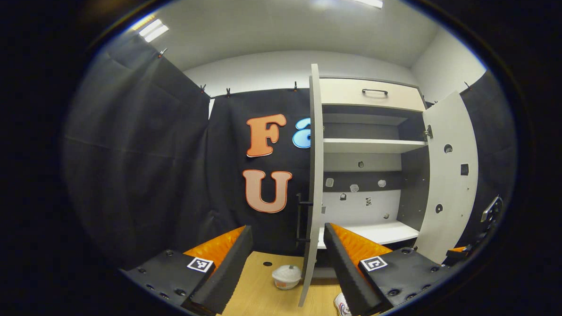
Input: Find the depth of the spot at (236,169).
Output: 1.014 m.
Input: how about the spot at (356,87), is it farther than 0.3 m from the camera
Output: Yes.
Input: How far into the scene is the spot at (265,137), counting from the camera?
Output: 0.994 m.
